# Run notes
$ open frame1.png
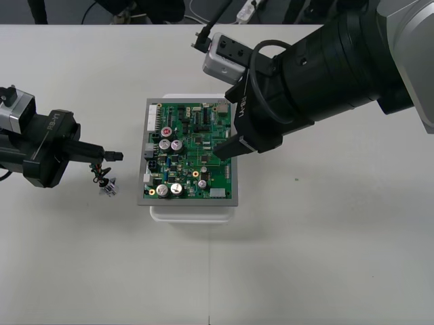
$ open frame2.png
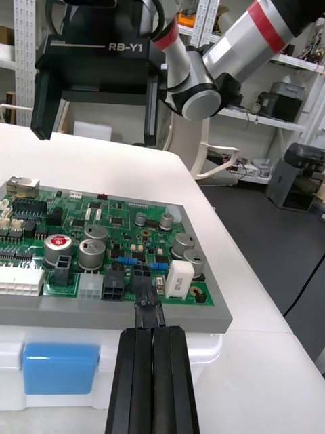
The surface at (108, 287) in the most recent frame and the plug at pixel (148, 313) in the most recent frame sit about 2 inches from each other.
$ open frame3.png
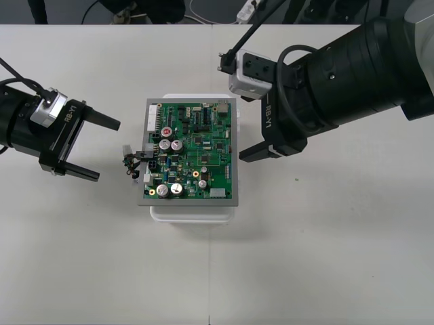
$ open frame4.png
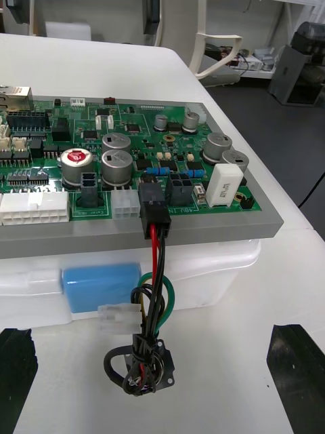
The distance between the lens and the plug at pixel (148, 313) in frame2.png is 5 inches.
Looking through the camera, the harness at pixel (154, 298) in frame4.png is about 5 inches away.
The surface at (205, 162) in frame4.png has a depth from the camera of 8 inches.
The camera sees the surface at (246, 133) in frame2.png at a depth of 135 inches.
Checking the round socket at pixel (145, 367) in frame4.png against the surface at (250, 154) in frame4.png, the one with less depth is the round socket at pixel (145, 367) in frame4.png.
